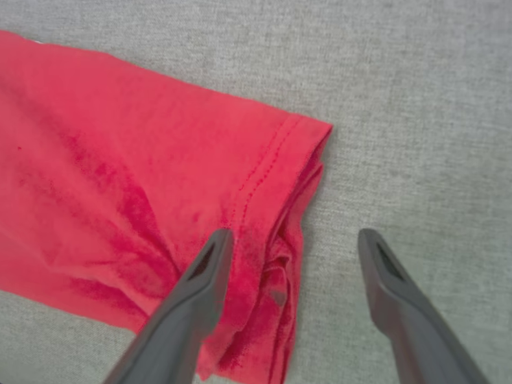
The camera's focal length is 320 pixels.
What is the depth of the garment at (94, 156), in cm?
16.3
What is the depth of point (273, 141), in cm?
12.9
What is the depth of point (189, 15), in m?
0.148
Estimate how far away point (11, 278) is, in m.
0.169
